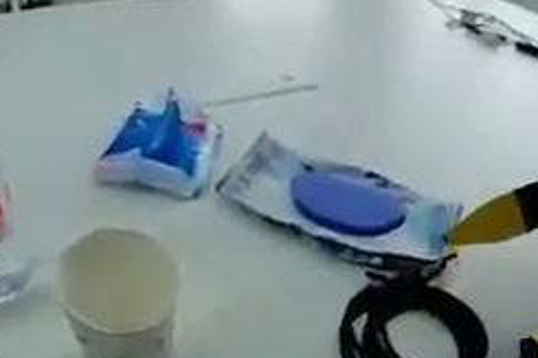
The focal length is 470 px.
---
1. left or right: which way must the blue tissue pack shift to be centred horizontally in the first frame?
right
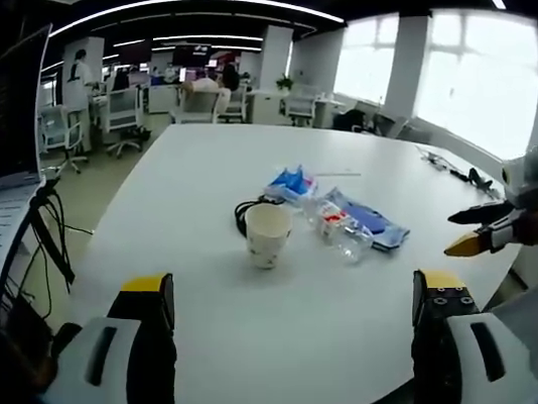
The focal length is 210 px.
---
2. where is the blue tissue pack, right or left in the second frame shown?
right
